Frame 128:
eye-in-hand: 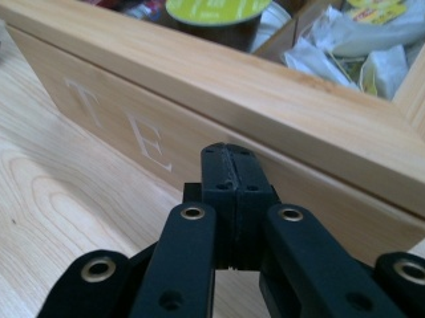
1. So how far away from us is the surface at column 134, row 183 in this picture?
0.18 meters
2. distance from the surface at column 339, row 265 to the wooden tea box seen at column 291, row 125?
0.04 meters
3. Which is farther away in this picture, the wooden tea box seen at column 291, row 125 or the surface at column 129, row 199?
the surface at column 129, row 199
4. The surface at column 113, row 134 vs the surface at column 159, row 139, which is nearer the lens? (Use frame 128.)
the surface at column 159, row 139
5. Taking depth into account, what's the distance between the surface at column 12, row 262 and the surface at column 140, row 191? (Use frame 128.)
0.08 meters
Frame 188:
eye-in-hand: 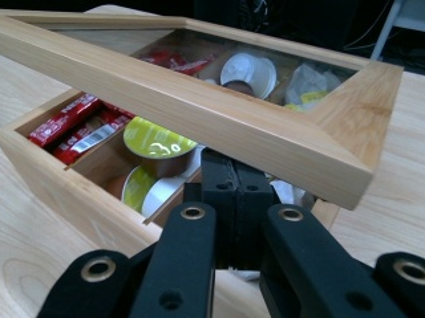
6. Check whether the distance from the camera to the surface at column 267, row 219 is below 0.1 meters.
yes
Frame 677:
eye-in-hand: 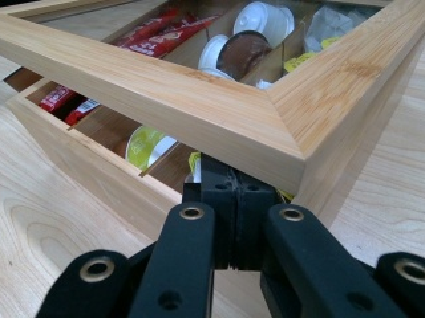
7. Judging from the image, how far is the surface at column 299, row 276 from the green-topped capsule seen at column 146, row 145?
0.15 meters
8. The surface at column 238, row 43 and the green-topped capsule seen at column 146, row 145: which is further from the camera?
the surface at column 238, row 43
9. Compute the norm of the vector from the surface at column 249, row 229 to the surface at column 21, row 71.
0.35 meters
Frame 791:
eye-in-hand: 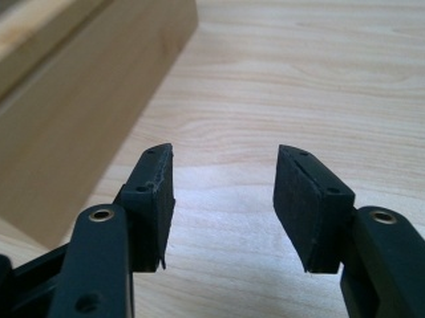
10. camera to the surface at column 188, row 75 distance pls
0.23 meters
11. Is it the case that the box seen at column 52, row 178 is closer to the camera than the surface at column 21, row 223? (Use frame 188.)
yes
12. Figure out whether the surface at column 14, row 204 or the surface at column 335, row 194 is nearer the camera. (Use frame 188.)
the surface at column 335, row 194
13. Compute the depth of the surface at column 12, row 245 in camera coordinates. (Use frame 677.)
0.21 meters
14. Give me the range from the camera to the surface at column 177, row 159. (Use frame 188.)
0.18 meters
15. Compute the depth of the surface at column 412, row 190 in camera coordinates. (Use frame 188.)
0.26 meters
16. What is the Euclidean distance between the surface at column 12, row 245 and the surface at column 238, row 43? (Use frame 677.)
0.23 meters
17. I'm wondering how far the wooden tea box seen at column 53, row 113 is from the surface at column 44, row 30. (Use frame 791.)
0.04 meters
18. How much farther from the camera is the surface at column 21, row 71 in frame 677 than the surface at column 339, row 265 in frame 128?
0.26 meters
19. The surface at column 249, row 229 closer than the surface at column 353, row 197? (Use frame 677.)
yes
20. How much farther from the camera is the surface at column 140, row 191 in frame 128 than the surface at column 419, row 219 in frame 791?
0.03 meters
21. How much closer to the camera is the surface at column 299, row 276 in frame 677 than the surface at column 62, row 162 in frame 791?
0.08 meters
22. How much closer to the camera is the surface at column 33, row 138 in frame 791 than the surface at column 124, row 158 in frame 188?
0.09 meters
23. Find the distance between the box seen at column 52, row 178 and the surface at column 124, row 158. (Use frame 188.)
0.05 meters
